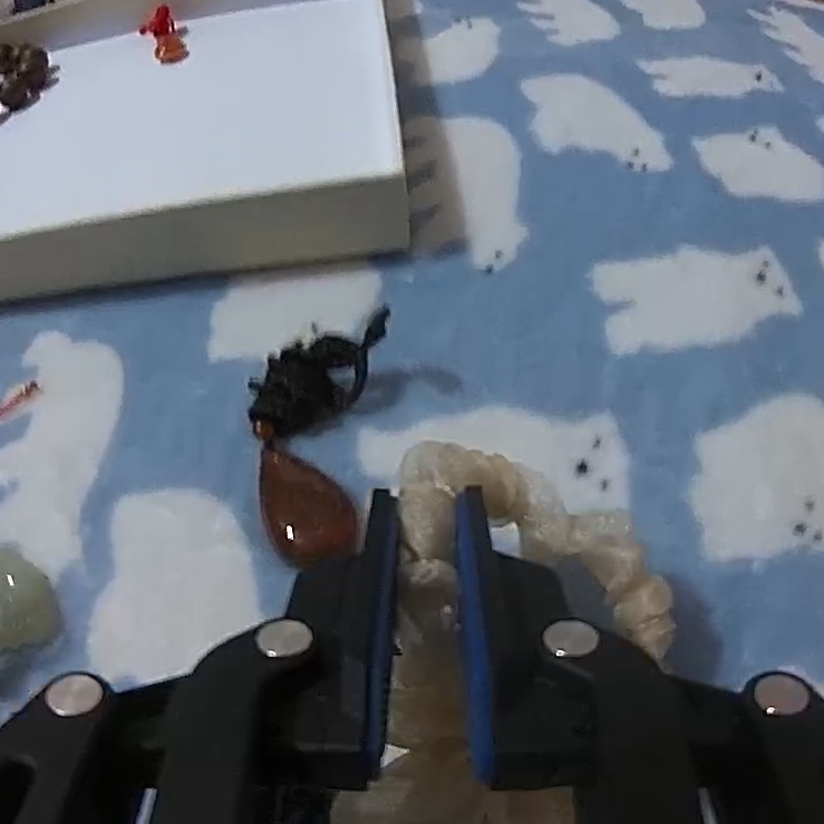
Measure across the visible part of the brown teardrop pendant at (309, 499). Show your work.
Actual size ≈ 2.3 cm
Edges: (261, 512), (343, 490)
Apparent size = √((343 - 261)² + (512 - 490)²) = 85 px
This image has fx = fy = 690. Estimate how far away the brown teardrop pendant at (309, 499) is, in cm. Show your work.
Distance = focal length · actual size / apparent size = 690 · 2.3 / 85 = 18.7 cm
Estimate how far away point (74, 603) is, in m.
0.164
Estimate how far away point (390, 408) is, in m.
0.202
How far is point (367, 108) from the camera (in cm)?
30.3
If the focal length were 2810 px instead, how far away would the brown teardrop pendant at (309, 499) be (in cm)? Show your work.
Distance = focal length · actual size / apparent size = 2810 · 2.3 / 85 = 76.0 cm
